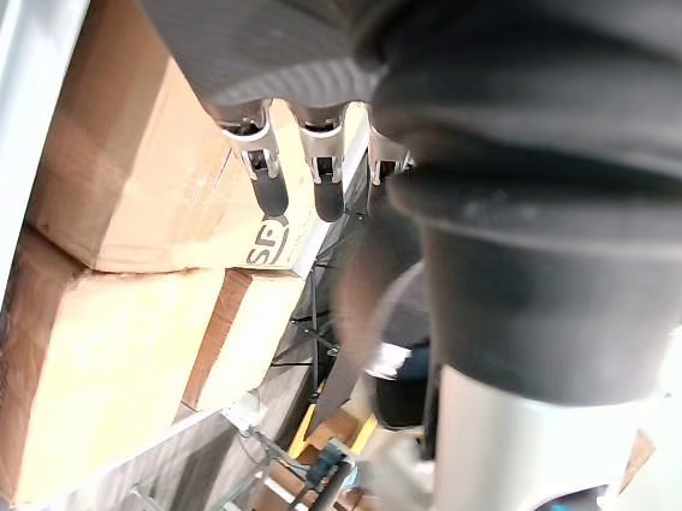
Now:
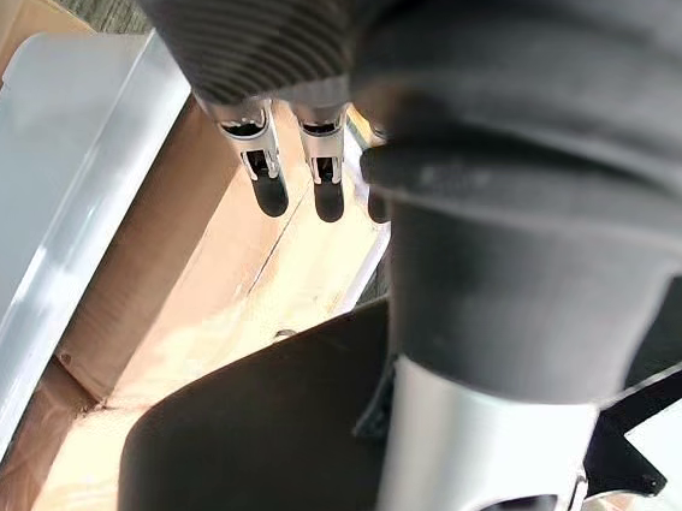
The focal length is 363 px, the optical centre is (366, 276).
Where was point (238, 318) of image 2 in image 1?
[218, 189]
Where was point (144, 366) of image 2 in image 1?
[127, 230]
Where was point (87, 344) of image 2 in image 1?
[61, 209]
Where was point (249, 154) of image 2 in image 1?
on the gripper
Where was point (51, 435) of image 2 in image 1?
[45, 301]
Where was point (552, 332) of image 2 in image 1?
moved
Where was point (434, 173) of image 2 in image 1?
on the gripper
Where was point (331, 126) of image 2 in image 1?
on the gripper
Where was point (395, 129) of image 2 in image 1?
on the gripper
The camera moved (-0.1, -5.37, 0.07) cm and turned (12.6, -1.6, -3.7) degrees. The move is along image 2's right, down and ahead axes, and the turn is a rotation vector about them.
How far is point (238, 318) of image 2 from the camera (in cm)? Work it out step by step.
Match in image 1: (218, 189)
Lens distortion: small
With the camera's turn undone = (218, 189) rotated by (-12.6, 1.6, 3.7) degrees = (237, 262)
Parallax in y = 262 - 318 = -56 px
Pixels from centre = 262 - 276 = -14 px
Depth = (focal length * move down - pixels from centre * move ahead) / parallax = (363 * (-5.37) - (-14) * 0.07) / (-56) = (-1949.31 - (-0.98)) / (-56) = -1948.33 / (-56) = 34.8 cm
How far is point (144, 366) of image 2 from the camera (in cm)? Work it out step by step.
Match in image 1: (127, 230)
Lens distortion: small
With the camera's turn undone = (127, 230) rotated by (-12.6, 1.6, 3.7) degrees = (144, 296)
Parallax in y = 296 - 366 = -70 px
Pixels from centre = 296 - 276 = 20 px
Depth = (focal length * move down - pixels from centre * move ahead) / parallax = (363 * (-5.37) - 20 * 0.07) / (-70) = (-1949.31 - 1.4) / (-70) = -1950.71 / (-70) = 27.9 cm
